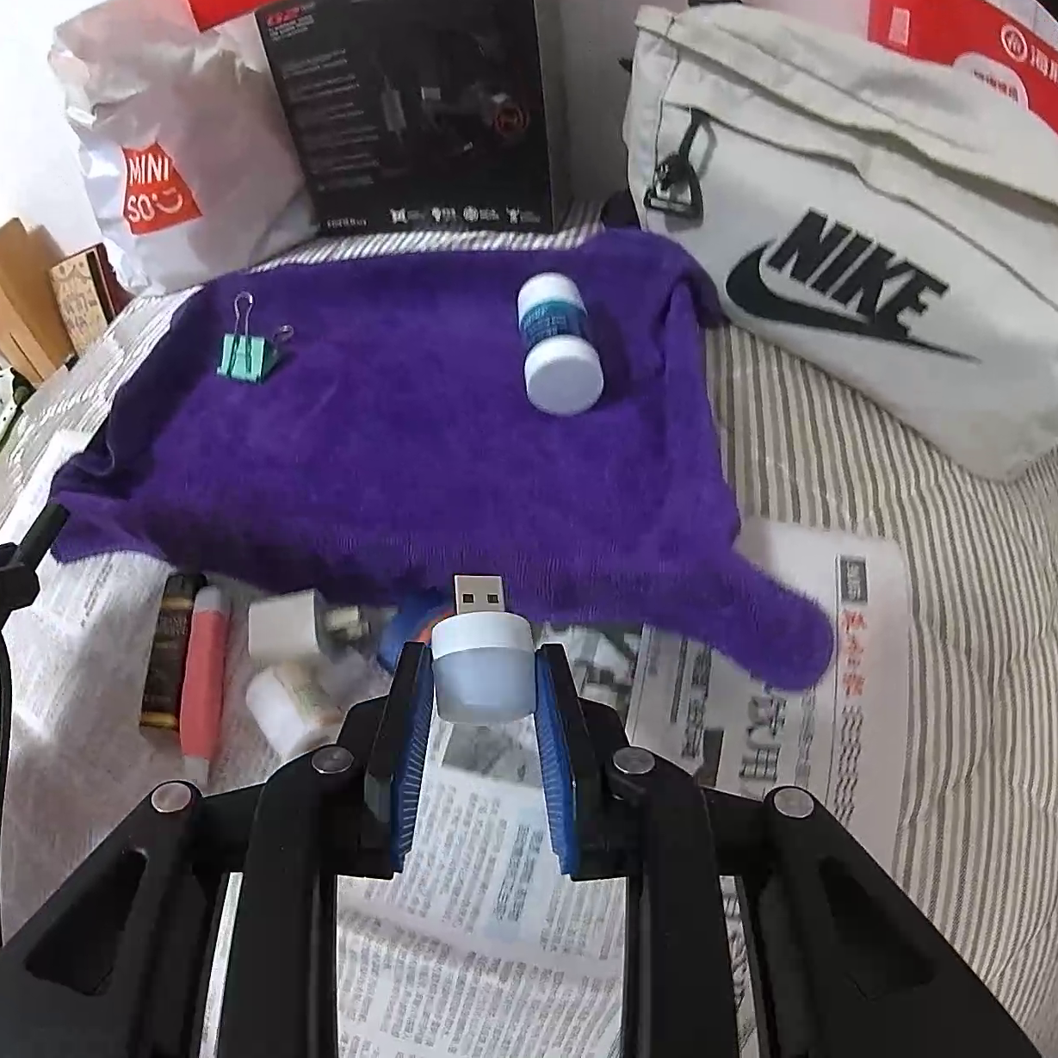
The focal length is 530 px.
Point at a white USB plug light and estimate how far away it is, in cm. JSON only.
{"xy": [484, 647], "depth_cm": 11.1}
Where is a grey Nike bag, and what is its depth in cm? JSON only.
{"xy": [876, 213], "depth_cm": 16.8}
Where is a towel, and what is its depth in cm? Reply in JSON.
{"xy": [393, 461], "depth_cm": 24.7}
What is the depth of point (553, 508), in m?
0.22
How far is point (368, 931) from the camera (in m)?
0.14
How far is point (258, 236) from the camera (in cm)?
38.7
